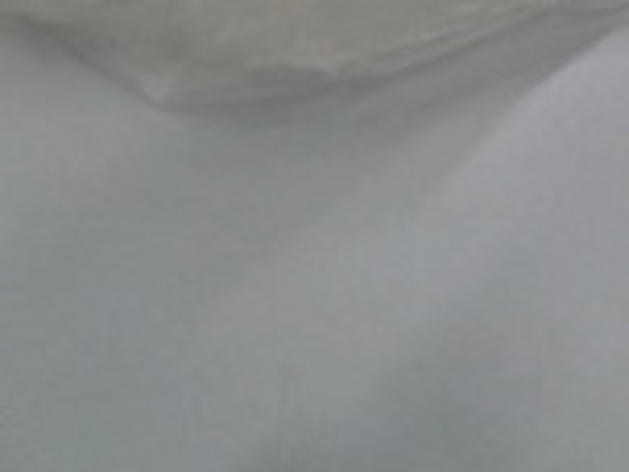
What is the depth value of the spot at pixel (60,250)? Use a full sentence.
The spot at pixel (60,250) lies at roughly 0.174 m from the camera.

Quick one: depth of the spot at pixel (254,349)? Use a full sentence.
The spot at pixel (254,349) appears at a camera distance of 0.163 m.

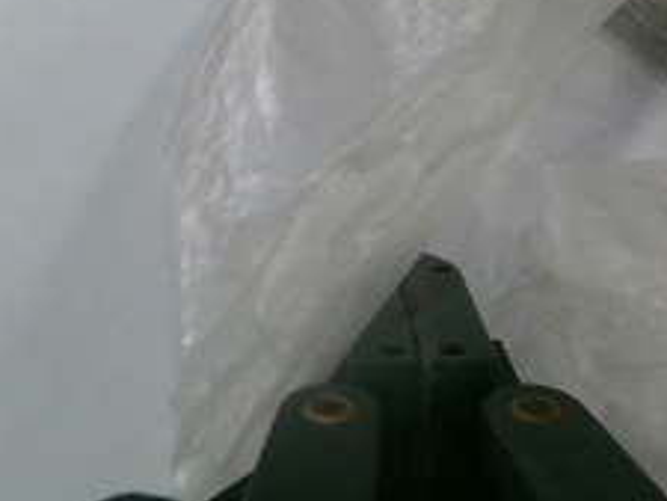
What is the depth value of the spot at pixel (226,339)? Use a full sentence.
The spot at pixel (226,339) lies at roughly 0.111 m from the camera.

Quick one: depth of the spot at pixel (16,72)? Use a full sentence.
The spot at pixel (16,72) appears at a camera distance of 0.156 m.

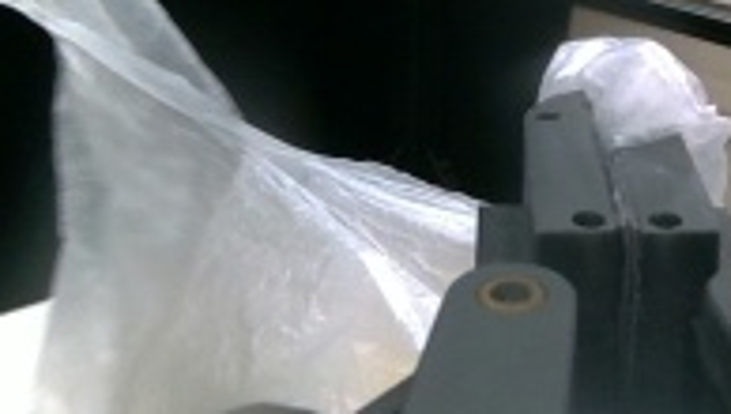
What is the depth value of the spot at pixel (533,299)? Use a full sentence.
The spot at pixel (533,299) lies at roughly 0.068 m from the camera.

Quick one: depth of the spot at pixel (431,1)? Use a full sentence.
The spot at pixel (431,1) appears at a camera distance of 1.595 m.

